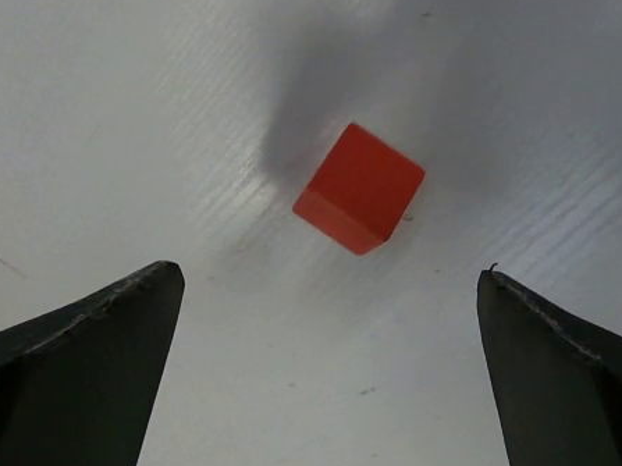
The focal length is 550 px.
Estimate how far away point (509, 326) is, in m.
0.119
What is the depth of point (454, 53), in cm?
16.2
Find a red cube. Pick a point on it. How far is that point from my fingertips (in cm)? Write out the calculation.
Where the fingertips would meet: at (325, 280), depth ≈ 14.9 cm
Red cube: at (359, 188), depth ≈ 17.2 cm
Ahead = object depth − fingertip depth = 17.2 − 14.9 = 2.3 cm
Right of the fingertips ≈ 1.0 cm
Down from the fingertips ≈ -2.6 cm
Distance = √(ahead² + right² + down²) = √(2.3² + 1.0² + (-2.6)²) = 3.6 cm
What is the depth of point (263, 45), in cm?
16.9
